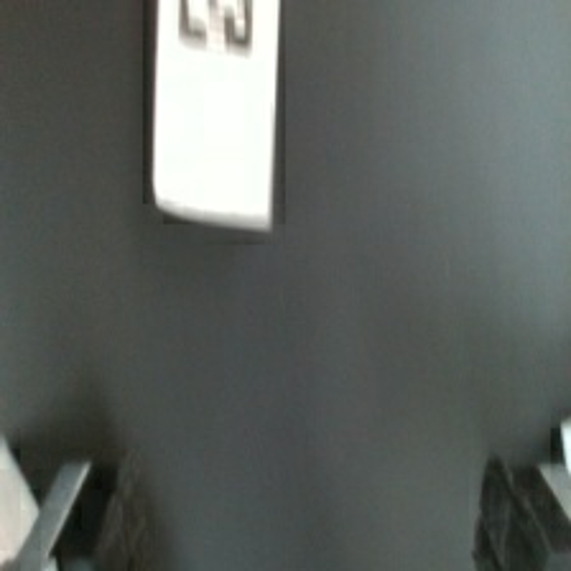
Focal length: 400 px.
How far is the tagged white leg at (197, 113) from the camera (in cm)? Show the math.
True size ≈ 3.3 cm
Opposite edges: (151, 112), (276, 116)
Apparent size = √((276 - 151)² + (116 - 112)²) = 125 px
Distance from the camera = focal length · true size / apparent size = 400 · 3.3 / 125 = 10.6 cm
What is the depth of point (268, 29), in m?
0.106
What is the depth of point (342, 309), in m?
0.138
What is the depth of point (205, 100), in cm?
10.6
